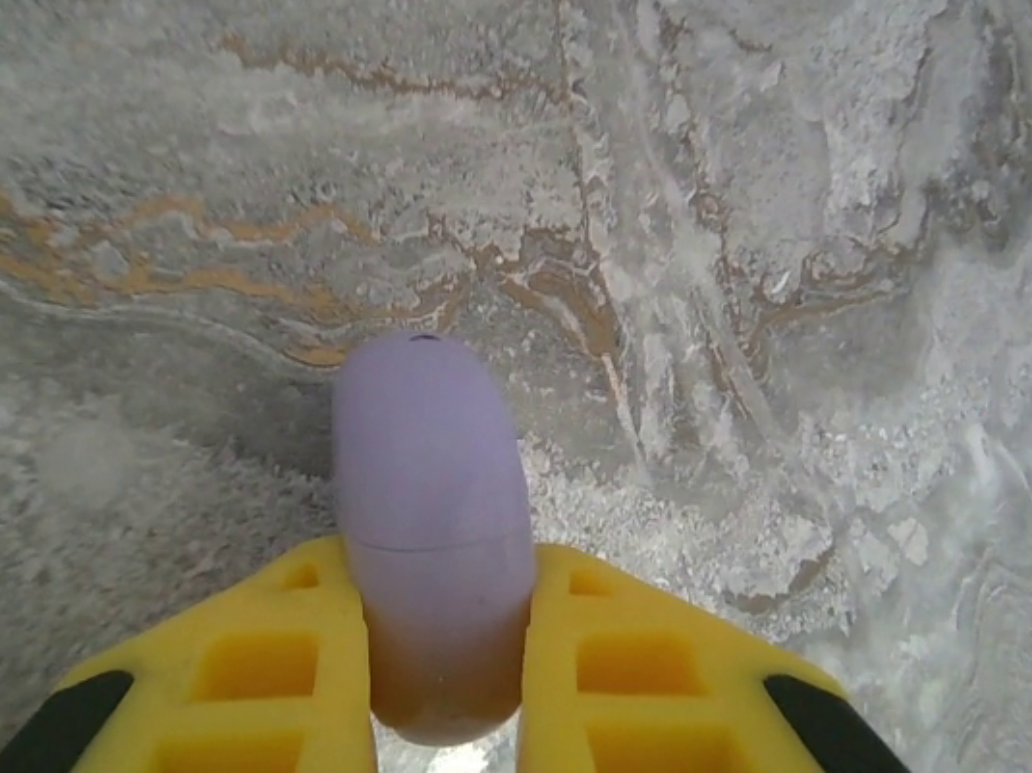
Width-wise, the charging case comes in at 0.7 in.
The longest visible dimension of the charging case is 1.8 in.
